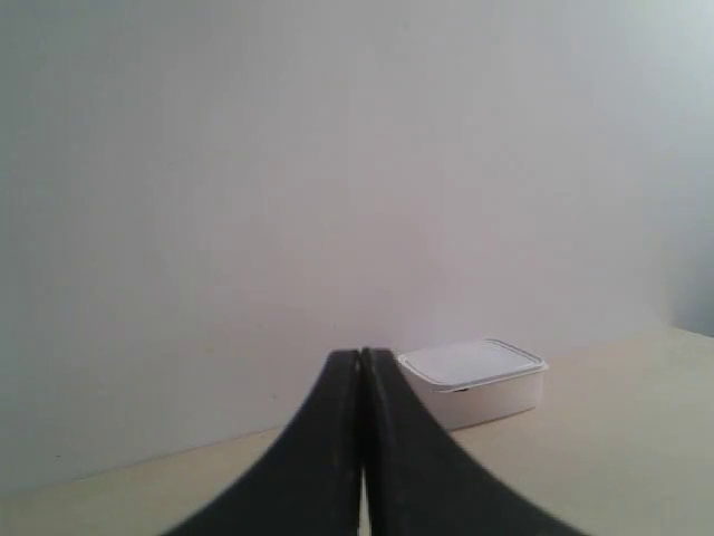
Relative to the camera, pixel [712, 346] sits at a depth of 950 millimetres.
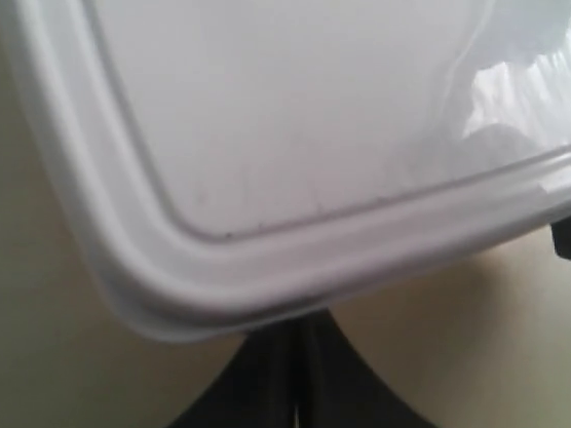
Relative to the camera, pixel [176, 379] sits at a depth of 144 millimetres.
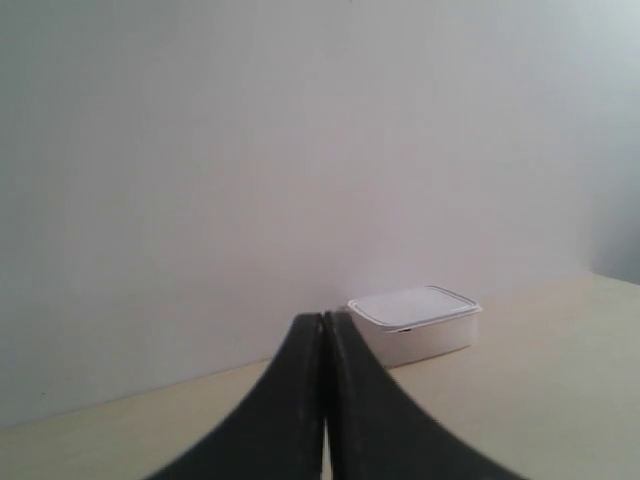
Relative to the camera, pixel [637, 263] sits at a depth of 1121 millimetres.
